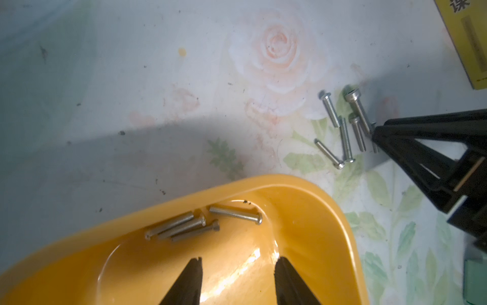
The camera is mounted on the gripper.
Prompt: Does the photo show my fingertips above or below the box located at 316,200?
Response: below

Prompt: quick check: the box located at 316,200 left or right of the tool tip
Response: right

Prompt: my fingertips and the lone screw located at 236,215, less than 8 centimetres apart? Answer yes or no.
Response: yes

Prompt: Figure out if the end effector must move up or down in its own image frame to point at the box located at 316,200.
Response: up

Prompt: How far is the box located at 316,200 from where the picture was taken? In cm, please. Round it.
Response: 9 centimetres

